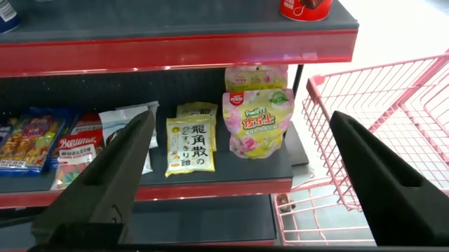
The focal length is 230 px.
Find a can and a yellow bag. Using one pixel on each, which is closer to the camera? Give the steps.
Can: pixel (298, 10), depth: about 28.2 cm
Yellow bag: pixel (189, 148), depth: about 63.9 cm
Comparison: 28.2 < 63.9
Closer: can
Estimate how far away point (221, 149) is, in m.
0.664
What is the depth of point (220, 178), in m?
0.606
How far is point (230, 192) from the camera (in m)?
0.614
